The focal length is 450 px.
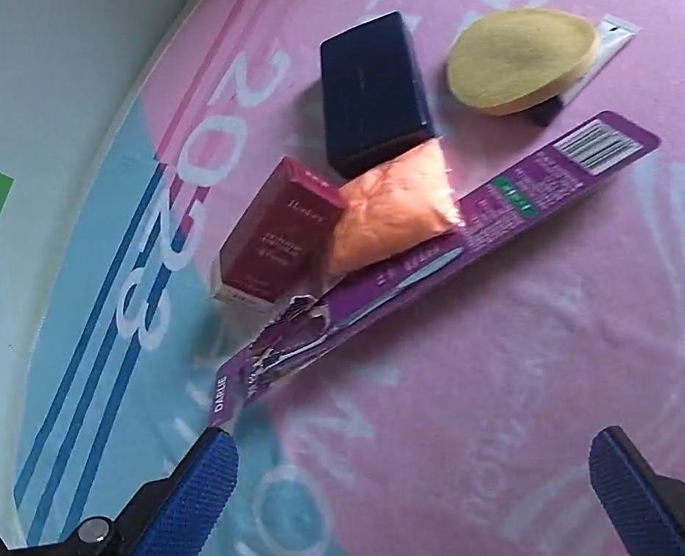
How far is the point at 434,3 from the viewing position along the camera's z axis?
9.17 inches

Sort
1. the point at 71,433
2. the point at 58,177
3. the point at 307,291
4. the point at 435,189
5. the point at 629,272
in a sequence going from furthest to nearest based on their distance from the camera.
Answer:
the point at 58,177
the point at 71,433
the point at 307,291
the point at 435,189
the point at 629,272

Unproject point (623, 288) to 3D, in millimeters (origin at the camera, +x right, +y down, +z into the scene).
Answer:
(103, 2, 145)

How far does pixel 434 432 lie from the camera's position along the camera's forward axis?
0.168m

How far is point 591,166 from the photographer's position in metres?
0.148

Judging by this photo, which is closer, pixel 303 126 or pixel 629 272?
pixel 629 272

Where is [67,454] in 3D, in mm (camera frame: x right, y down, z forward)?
(-238, 139, 311)

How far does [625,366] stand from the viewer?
0.137 m

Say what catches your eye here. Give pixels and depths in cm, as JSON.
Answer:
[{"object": "round yellow sponge", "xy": [521, 58], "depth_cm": 17.7}, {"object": "dark blue box", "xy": [374, 90], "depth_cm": 20.6}, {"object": "red carton", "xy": [280, 232], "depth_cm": 19.1}, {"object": "long purple toothbrush package", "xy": [443, 244], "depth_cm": 17.4}, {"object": "white sachet", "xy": [614, 37], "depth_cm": 16.7}, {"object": "orange packet", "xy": [398, 208], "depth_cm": 17.7}]

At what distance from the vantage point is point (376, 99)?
203 mm

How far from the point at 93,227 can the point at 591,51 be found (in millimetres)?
389

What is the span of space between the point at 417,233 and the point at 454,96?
0.075m

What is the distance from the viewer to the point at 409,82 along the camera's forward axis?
7.78 inches

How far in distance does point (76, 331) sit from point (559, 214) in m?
0.363

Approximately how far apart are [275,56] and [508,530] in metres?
0.311

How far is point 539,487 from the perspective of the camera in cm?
14.1

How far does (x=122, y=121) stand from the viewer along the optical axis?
398 mm

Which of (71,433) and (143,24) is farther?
(143,24)
